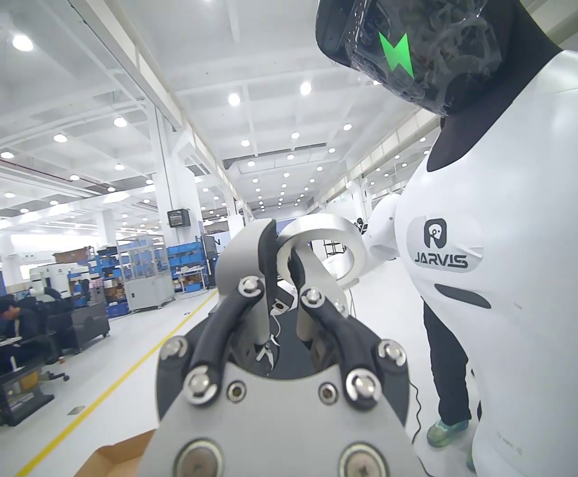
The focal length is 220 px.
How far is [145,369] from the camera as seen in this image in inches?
95.34

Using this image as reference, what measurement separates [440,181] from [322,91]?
6.300m

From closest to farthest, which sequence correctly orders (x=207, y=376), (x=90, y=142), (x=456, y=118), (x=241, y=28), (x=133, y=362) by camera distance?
(x=207, y=376)
(x=456, y=118)
(x=133, y=362)
(x=241, y=28)
(x=90, y=142)

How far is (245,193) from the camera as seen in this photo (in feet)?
26.222

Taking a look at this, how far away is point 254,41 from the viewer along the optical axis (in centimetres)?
387.7

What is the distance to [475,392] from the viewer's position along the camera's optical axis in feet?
4.124

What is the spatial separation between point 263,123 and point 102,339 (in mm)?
6317

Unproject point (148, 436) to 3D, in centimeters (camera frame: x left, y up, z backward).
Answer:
(34.3, -50.4, -51.5)

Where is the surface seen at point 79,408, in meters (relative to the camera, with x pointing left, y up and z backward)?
(1.901, -1.569, -1.823)

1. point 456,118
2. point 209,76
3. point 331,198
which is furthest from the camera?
point 331,198

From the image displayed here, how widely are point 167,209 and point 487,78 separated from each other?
6.144m

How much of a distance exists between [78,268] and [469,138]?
5.692 metres

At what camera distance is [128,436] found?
4.742 feet

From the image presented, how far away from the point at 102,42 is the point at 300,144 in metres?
5.480

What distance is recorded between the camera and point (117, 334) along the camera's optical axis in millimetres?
3940

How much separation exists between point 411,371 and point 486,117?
203.3 cm

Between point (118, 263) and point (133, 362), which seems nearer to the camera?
point (133, 362)

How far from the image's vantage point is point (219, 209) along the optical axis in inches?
306.61

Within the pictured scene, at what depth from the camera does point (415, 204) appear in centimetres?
26.8

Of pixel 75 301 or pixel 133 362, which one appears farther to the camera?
pixel 75 301

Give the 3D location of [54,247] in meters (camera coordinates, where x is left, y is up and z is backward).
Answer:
(6.697, -0.195, -5.951)

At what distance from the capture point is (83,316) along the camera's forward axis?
3.385 m

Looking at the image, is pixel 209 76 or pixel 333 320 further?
pixel 209 76
